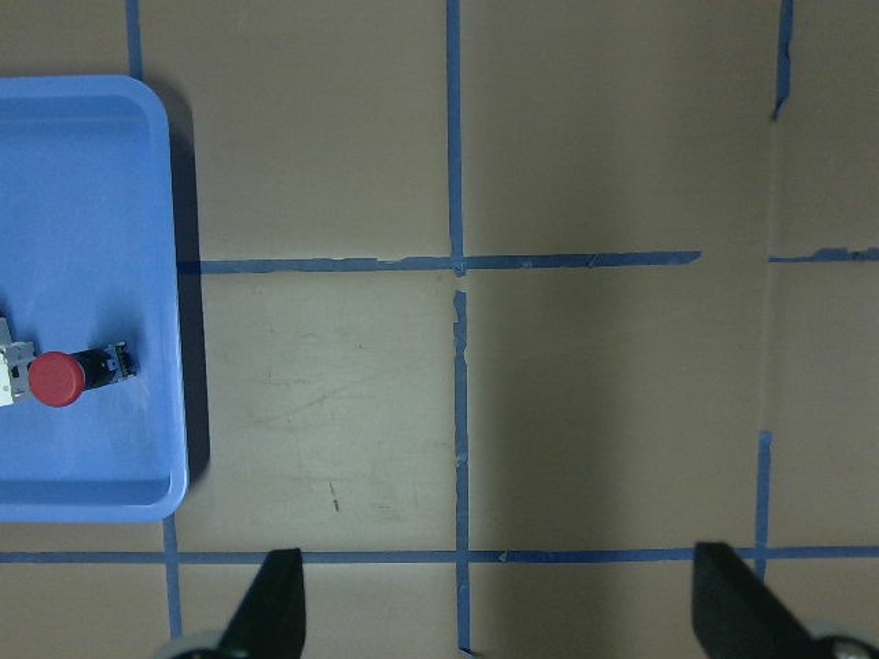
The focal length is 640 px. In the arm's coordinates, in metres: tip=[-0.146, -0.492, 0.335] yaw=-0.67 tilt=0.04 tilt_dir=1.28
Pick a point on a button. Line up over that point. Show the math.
Button: at (76, 374)
Where the gripper would land: (469, 372)
Gap right in the image ≈ -0.268 m
Gap up in the image ≈ 0.012 m
Image right, in the arm's axes = (cos(yaw), sin(yaw)) = (cos(-0.67), sin(-0.67)) = (0.784, -0.621)
Image up, in the arm's axes = (-sin(yaw), cos(yaw)) = (0.621, 0.784)
Move = gap right × image right + gap up × image up = -0.268 × (0.784, -0.621) + 0.012 × (0.621, 0.784) = (-0.203, 0.176) m
Goal = tip + move = (-0.146, -0.492) + (-0.203, 0.176) = (-0.349, -0.316) m
Distance to move = √((-0.203)² + 0.176²) = 0.269 m
Lined up to begin with (within 0.02 m)? 0.269 ≥ 0.02, so no
